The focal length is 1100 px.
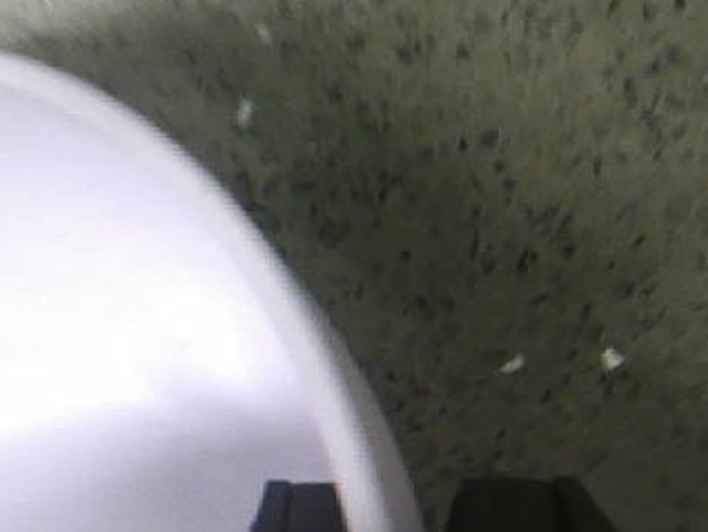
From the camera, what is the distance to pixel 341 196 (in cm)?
16.9

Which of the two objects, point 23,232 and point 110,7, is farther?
point 110,7

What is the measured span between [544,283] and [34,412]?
0.257 feet

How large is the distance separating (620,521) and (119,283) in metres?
0.080

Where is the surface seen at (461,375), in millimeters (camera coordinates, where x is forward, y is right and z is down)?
(165, 16, 16)

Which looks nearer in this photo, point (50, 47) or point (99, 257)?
point (99, 257)

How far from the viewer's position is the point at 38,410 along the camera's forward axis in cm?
16.7

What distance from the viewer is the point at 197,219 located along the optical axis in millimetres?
119

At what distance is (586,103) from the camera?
0.166 meters

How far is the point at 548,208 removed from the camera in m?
0.166

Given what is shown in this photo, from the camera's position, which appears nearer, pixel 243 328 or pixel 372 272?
pixel 243 328

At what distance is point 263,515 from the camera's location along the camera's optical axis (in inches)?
4.14

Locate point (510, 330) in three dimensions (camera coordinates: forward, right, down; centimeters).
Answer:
(16.5, 2.4, 1.0)

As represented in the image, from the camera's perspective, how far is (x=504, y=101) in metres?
0.167

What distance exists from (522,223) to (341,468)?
77 mm

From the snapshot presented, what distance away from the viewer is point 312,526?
9.9cm

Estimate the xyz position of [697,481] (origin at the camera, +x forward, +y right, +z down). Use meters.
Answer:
(0.159, 0.050, 0.032)

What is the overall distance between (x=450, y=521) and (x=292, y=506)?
0.015m

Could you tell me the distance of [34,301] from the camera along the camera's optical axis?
16.0cm

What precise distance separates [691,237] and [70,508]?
0.331 ft

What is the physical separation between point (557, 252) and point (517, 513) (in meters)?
0.064
